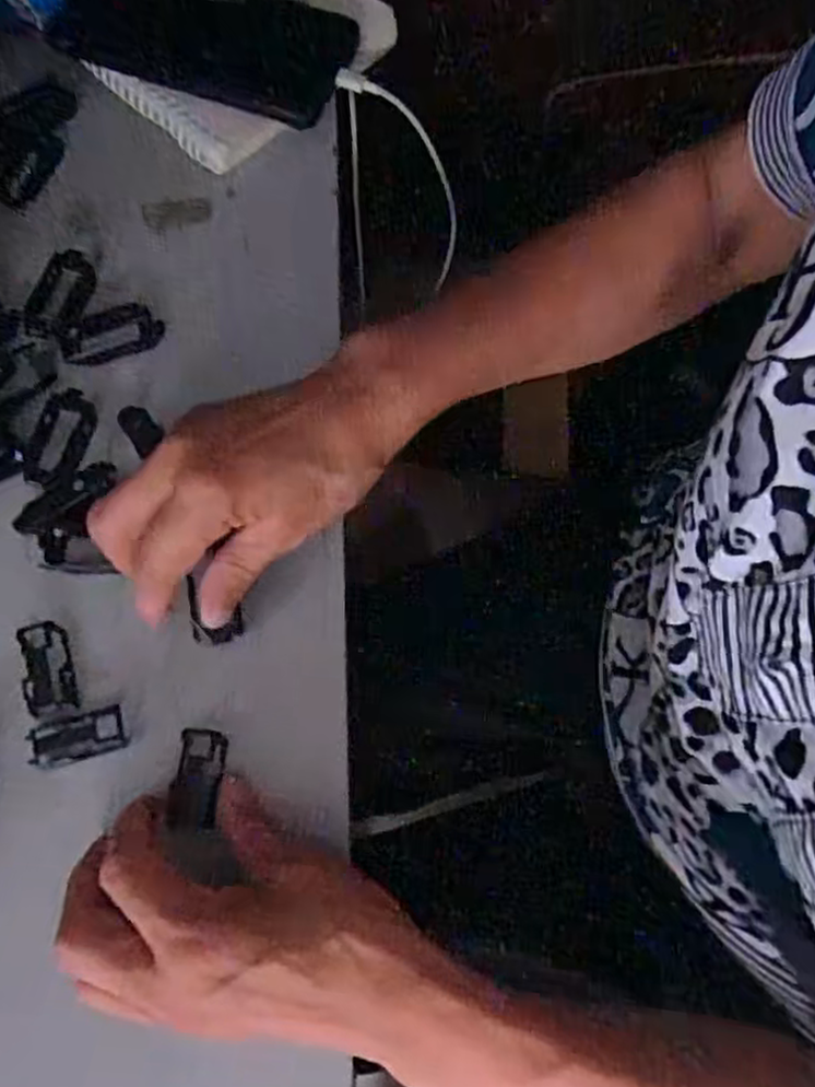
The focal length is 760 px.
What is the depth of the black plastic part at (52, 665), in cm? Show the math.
Opposite edges: (38, 622), (55, 716)
Real size ≈ 4.2 cm
Size in the image = √((55 − 38)² + (716 − 622)²) = 96 px
Depth = focal length × real size ÷ size in the image = 760 × 4.2 ÷ 96 = 33.2 cm
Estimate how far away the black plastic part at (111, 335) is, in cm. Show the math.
Opposite edges: (60, 353), (164, 322)
Real size ≈ 5.5 cm
Size in the image = √((164 − 60)² + (353 − 322)²) = 109 px
Depth = focal length × real size ÷ size in the image = 760 × 5.5 ÷ 109 = 38.3 cm
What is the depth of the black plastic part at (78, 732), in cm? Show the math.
Opposite edges: (30, 750), (124, 725)
Real size ≈ 4.2 cm
Size in the image = √((124 − 30)² + (750 − 725)²) = 97 px
Depth = focal length × real size ÷ size in the image = 760 × 4.2 ÷ 97 = 32.9 cm
